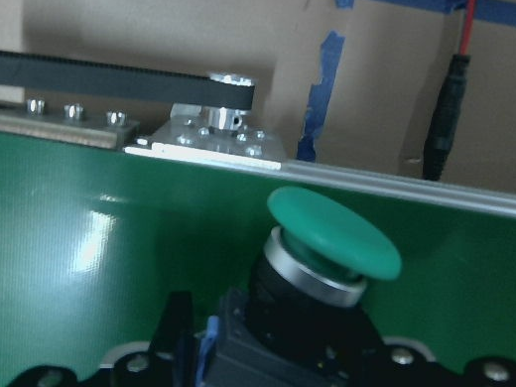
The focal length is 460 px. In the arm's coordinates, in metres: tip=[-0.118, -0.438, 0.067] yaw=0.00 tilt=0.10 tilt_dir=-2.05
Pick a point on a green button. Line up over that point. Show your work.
Green button: at (320, 222)
Going straight down, the gripper lands at: (254, 232)
Gap right in the image ≈ 0.016 m
Gap up in the image ≈ 0.043 m
Image right, in the arm's axes = (cos(yaw), sin(yaw)) = (cos(0.00), sin(0.00)) = (1.000, 0.000)
Image up, in the arm's axes = (-sin(yaw), cos(yaw)) = (0.000, 1.000)
Move = gap right × image right + gap up × image up = 0.016 × (1.000, 0.000) + 0.043 × (0.000, 1.000) = (0.016, 0.043) m
Target = tip + move = (-0.118, -0.438) + (0.016, 0.043) = (-0.102, -0.395) m
Distance to move = √(0.016² + 0.043²) = 0.046 m
Lined up already (within 0.02 m)? 0.046 ≥ 0.02, so no
